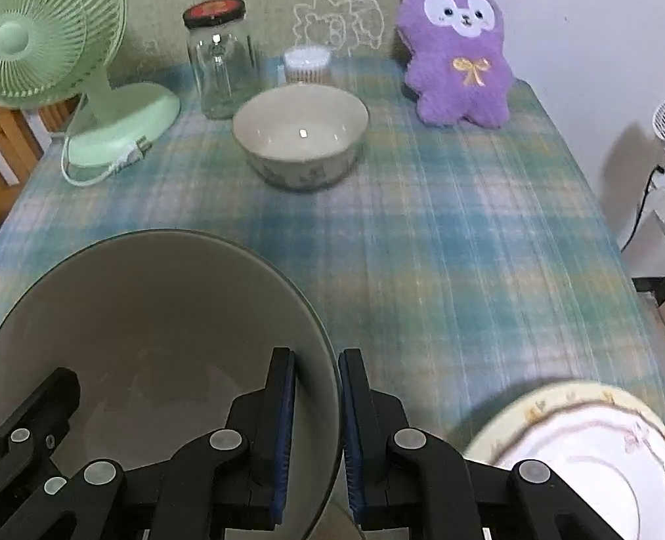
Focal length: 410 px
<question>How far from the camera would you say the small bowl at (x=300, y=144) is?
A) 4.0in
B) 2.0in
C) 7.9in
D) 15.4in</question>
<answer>D</answer>
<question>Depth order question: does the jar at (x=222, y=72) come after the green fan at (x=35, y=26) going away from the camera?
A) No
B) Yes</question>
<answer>B</answer>
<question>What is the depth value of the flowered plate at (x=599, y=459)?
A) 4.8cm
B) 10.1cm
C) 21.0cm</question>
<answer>C</answer>
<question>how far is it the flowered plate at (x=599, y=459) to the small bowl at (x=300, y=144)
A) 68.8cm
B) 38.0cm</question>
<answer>B</answer>
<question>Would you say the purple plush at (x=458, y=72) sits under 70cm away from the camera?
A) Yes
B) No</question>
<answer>A</answer>
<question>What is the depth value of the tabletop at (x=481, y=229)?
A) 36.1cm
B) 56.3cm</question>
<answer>A</answer>
